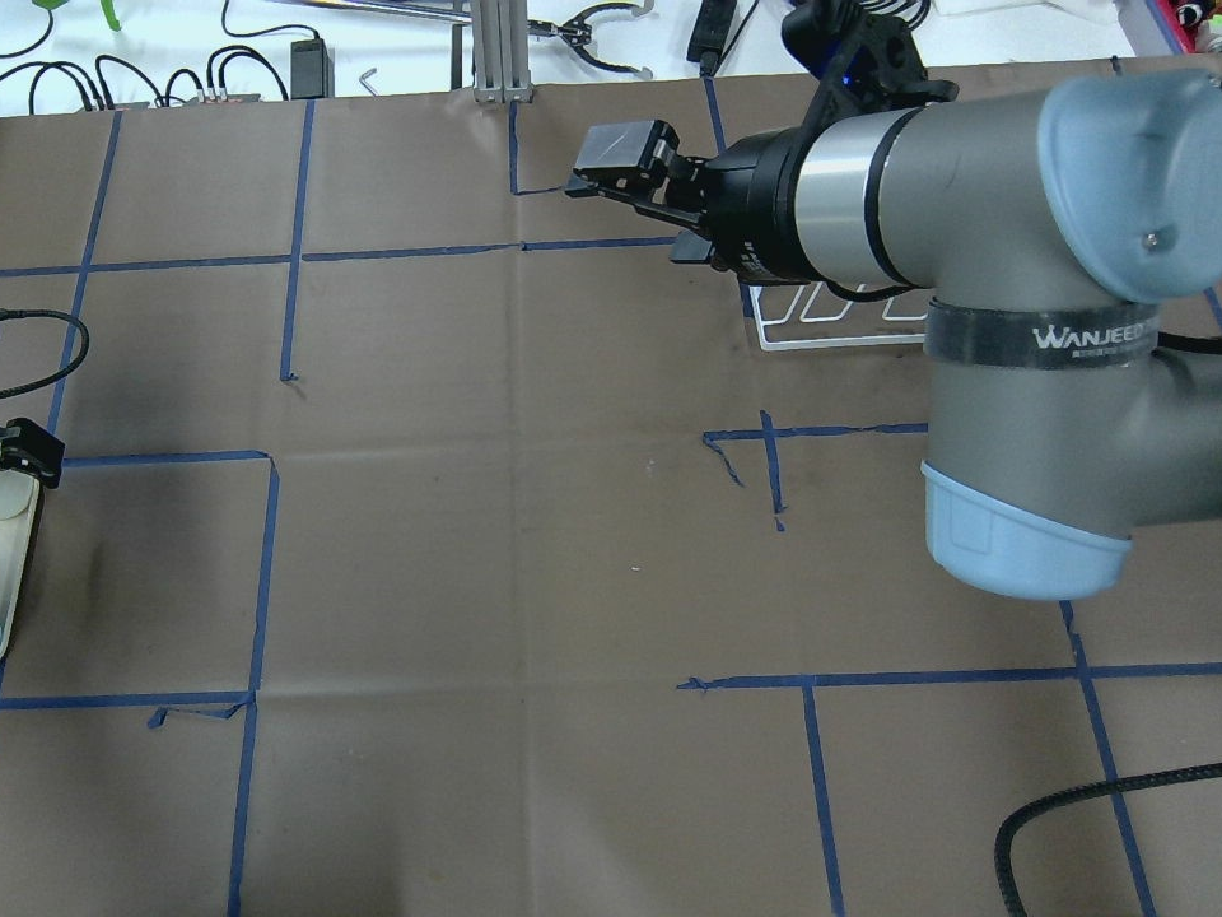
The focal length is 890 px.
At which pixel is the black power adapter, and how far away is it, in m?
(312, 61), 1.216 m
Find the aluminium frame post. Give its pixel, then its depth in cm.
(502, 74), 102.9 cm
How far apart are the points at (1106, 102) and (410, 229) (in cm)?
78.0
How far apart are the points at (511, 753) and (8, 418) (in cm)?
62.6
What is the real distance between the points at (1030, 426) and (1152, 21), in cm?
120.0
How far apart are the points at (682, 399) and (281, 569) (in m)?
0.428
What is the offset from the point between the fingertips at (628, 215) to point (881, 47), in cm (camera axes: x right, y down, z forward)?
9.9, -4.0, -14.5
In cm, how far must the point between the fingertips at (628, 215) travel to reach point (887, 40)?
18.2
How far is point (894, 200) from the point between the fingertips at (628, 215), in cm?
23.1
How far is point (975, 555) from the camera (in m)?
0.358
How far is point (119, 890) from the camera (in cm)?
73.8
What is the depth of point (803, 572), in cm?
81.8
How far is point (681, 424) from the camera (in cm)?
88.4
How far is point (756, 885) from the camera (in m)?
0.714
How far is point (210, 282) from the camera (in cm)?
98.9
